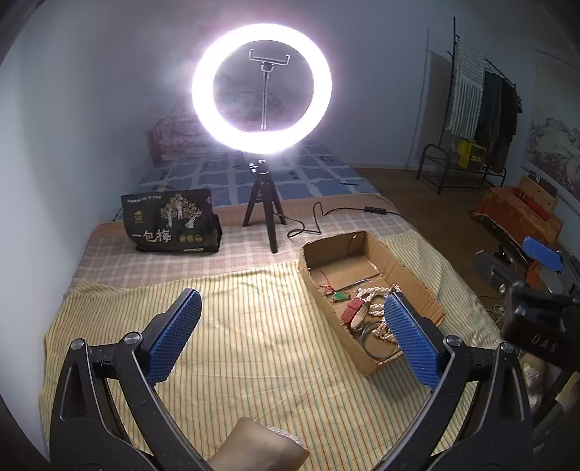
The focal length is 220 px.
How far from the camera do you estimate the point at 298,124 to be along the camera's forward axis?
0.408 metres

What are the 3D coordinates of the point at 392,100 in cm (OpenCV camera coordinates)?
(92.8, -116.2, 162.8)

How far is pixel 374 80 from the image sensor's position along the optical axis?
1495 millimetres

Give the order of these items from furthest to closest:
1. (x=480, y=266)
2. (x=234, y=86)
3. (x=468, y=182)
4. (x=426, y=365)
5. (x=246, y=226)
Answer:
(x=468, y=182) > (x=234, y=86) > (x=246, y=226) > (x=480, y=266) > (x=426, y=365)

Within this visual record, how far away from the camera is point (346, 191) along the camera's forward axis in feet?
2.648

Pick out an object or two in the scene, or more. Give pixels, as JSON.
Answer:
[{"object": "pearls", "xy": [373, 301]}]

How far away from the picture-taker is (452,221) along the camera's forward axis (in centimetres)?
130.1

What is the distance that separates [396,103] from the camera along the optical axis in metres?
1.650

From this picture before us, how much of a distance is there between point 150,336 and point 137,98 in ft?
3.809

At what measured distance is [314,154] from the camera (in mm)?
1187

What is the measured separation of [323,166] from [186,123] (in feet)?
2.413

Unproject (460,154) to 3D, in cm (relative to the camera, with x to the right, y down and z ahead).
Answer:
(168.1, -73.1, 164.5)

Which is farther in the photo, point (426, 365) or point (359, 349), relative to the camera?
point (359, 349)

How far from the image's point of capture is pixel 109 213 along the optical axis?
1.977 ft

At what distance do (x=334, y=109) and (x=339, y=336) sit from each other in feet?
5.769

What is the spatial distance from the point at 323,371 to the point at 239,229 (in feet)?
1.308

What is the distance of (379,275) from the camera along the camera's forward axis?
44.5 centimetres

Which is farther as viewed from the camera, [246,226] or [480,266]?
[246,226]
